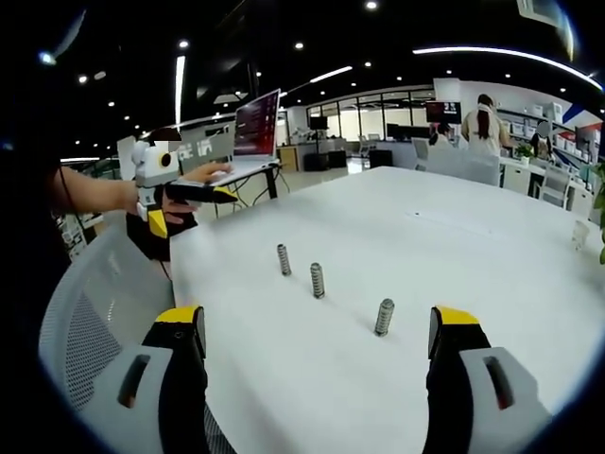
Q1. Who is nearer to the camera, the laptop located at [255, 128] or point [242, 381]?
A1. point [242, 381]

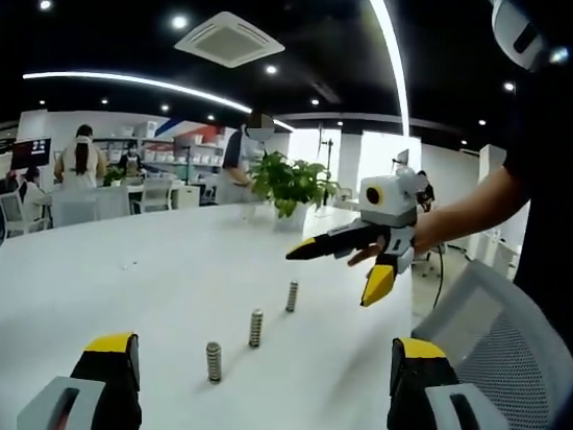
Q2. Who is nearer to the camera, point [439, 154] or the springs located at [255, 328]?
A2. springs located at [255, 328]

